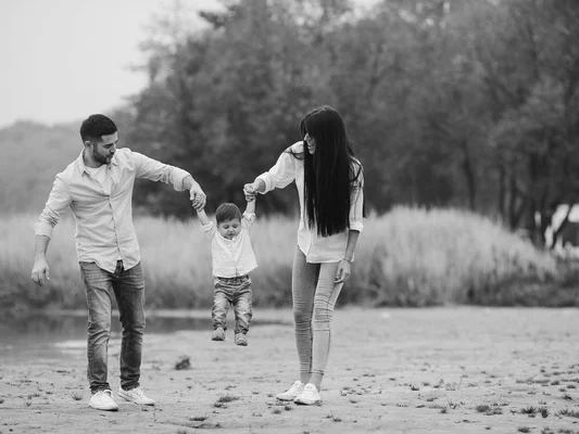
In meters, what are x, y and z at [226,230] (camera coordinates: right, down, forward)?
(-0.47, 0.10, 8.39)

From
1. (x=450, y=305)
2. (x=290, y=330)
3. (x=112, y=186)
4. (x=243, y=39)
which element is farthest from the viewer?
(x=243, y=39)

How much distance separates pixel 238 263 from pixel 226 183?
99.3ft

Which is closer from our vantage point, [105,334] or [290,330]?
[105,334]

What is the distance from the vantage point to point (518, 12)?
34.7m

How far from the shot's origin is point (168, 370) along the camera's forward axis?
11.5 m

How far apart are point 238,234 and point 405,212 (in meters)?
16.0

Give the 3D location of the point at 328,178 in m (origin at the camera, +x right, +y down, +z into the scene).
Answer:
(0.27, -0.26, 7.71)

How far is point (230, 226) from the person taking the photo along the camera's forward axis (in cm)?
842

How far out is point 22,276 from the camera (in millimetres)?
22915

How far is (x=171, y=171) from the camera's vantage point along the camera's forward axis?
8.13m

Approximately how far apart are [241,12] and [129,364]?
3499 cm

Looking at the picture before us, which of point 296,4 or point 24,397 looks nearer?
point 24,397

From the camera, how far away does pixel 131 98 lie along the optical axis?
43.1 m

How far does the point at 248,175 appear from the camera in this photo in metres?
38.6

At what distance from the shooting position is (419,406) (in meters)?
7.73

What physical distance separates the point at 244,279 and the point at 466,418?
218 cm

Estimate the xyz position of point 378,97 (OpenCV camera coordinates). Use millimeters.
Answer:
(3432, -4625, 43588)

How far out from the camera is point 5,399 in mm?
8508

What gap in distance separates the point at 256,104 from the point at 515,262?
1681 centimetres

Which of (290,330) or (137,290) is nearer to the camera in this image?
(137,290)

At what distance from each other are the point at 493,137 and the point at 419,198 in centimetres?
923

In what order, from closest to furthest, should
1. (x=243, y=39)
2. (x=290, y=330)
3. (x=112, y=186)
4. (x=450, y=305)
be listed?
(x=112, y=186) < (x=290, y=330) < (x=450, y=305) < (x=243, y=39)
